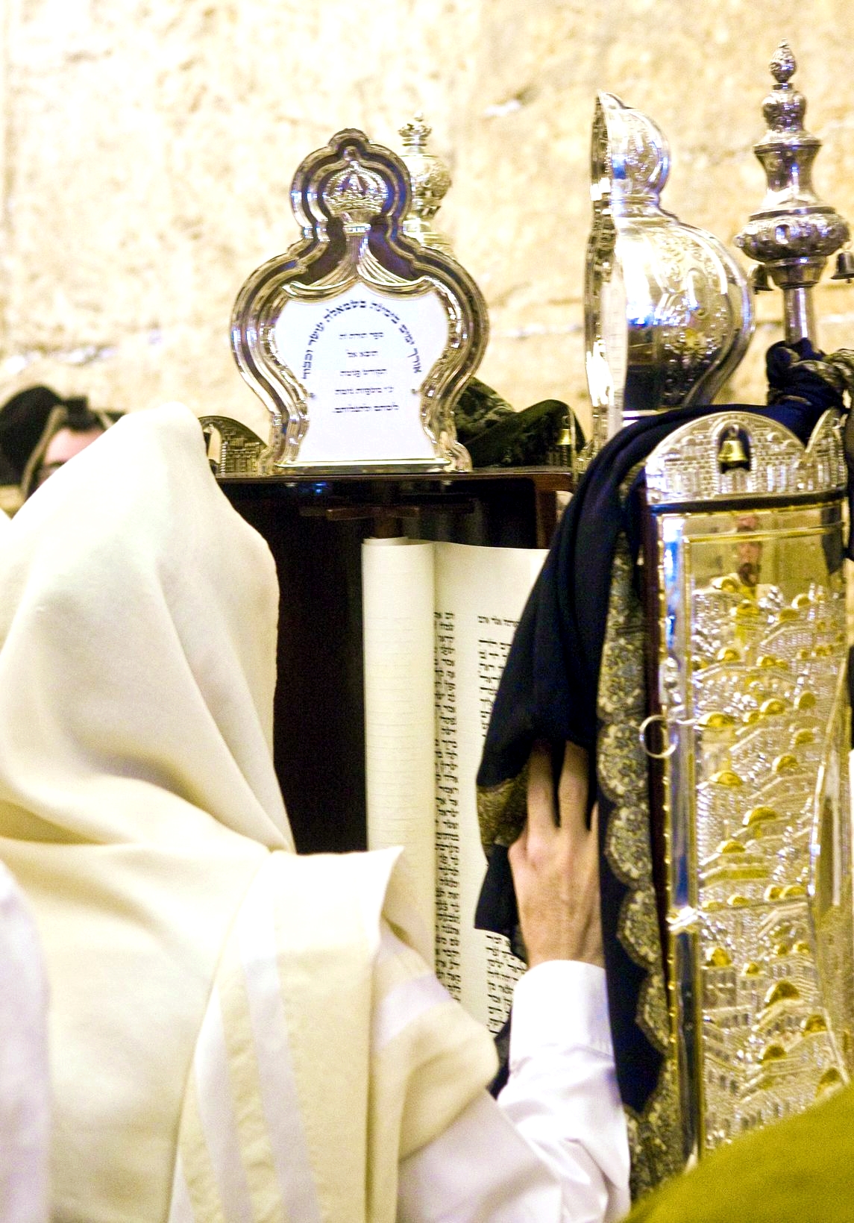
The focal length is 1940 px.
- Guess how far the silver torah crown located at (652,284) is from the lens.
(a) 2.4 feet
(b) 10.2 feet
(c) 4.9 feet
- c
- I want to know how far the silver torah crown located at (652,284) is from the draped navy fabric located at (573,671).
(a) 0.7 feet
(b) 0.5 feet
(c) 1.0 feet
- c
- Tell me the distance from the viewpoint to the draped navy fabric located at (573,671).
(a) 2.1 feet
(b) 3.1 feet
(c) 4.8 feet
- c
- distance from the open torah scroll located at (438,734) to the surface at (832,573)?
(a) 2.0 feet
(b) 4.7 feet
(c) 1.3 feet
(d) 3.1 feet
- c
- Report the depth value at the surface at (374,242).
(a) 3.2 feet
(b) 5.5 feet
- b
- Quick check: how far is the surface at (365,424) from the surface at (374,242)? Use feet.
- 0.5 feet
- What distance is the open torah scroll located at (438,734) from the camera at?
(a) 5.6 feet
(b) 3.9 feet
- a
